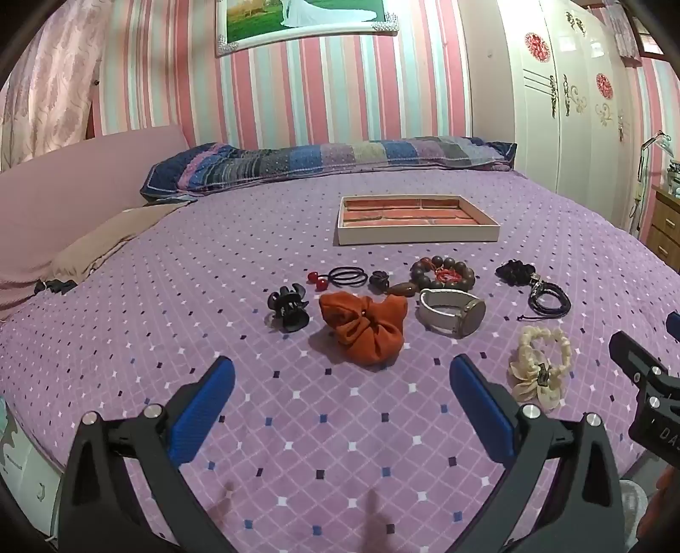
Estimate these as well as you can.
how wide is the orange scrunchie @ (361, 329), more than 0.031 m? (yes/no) yes
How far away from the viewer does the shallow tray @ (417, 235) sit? The photo places the shallow tray @ (417, 235) at a depth of 0.477 m.
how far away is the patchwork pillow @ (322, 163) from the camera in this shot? The patchwork pillow @ (322, 163) is at a depth of 1.221 m.
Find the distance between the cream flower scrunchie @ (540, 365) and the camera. Looking through the camera, the cream flower scrunchie @ (540, 365) is about 0.196 m away.
